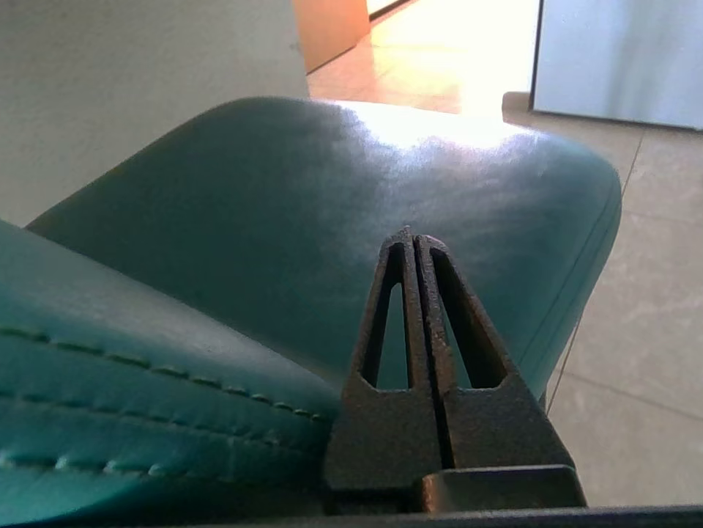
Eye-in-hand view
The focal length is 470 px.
Work out how far the spot at (75, 105) is from the camera's viewpoint. Use a full sentence.
Seen from the camera, the spot at (75, 105) lies at a depth of 0.51 meters.

Work out how far the spot at (630, 201) is from the camera's viewpoint. Use a full sentence.
Seen from the camera, the spot at (630, 201) lies at a depth of 1.22 meters.

Work out how far the spot at (87, 138) is from the camera's viewpoint. Use a full sentence.
Seen from the camera, the spot at (87, 138) lies at a depth of 0.53 meters.

Work out how far the spot at (696, 82) is from the camera's viewpoint. Use a full sentence.
Seen from the camera, the spot at (696, 82) lies at a depth of 1.39 meters.

